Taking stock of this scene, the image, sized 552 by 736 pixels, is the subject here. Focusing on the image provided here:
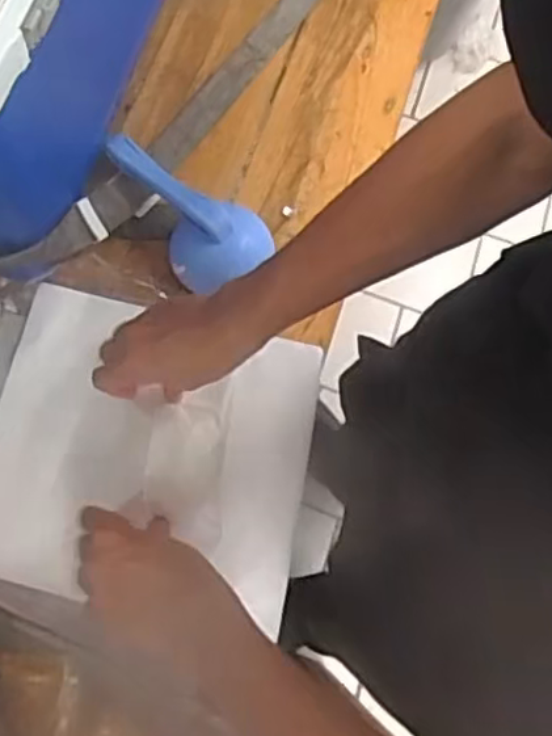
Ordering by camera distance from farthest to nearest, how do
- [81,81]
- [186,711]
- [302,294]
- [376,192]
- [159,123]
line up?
[159,123], [81,81], [186,711], [302,294], [376,192]

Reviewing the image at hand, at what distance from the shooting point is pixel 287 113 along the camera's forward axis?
791mm

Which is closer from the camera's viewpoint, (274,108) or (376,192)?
(376,192)

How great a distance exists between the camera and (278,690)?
489mm

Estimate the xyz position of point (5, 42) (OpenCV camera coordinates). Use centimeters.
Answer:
(-15.0, -18.2, 40.3)

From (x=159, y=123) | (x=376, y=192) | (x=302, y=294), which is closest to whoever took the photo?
(x=376, y=192)

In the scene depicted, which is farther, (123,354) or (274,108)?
(274,108)

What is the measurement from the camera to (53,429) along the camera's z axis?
698 millimetres

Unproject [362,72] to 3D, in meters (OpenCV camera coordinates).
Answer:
(0.093, -0.306, 0.803)

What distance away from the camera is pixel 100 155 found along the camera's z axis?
740 mm

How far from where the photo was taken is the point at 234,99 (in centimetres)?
78.6

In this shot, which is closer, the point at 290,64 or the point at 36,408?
the point at 36,408

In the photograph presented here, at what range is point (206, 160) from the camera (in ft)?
2.51

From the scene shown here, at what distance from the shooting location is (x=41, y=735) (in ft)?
1.94

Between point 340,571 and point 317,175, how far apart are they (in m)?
0.35

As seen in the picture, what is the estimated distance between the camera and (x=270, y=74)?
0.79 m

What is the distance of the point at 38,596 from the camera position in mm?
663

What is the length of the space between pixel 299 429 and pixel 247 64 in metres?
0.38

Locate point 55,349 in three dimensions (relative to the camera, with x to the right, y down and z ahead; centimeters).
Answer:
(-19.7, -1.6, 69.8)

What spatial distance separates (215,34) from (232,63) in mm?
40

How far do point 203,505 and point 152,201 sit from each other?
0.28 m

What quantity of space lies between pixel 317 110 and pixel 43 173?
29.1cm

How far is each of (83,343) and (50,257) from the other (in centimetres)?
8.4
